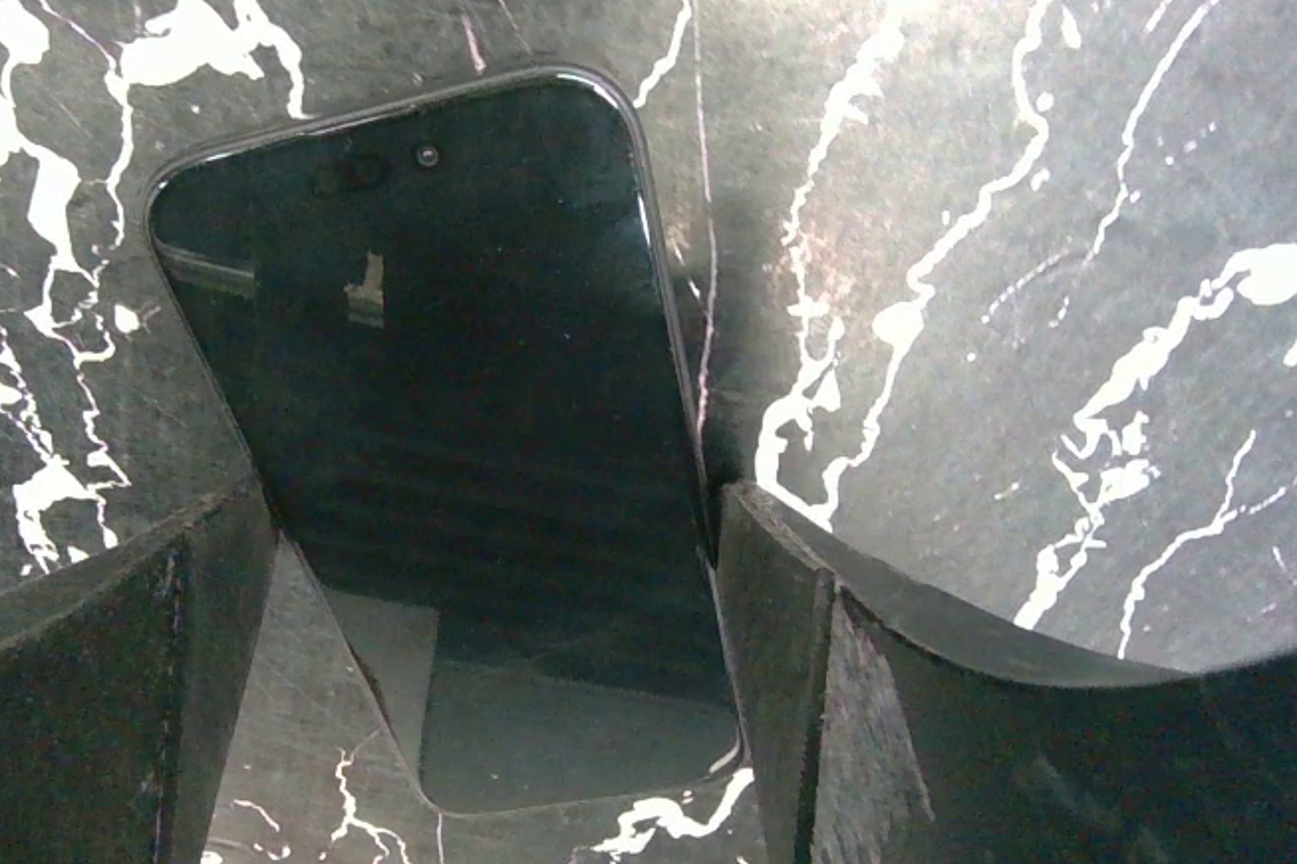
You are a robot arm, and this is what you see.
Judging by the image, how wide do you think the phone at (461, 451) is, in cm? Something like 7.1 centimeters.
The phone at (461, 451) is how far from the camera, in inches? Approximately 5.5 inches.
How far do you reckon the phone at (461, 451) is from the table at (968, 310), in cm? 8.3 centimeters or so.
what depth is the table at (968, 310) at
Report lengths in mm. About 134 millimeters.
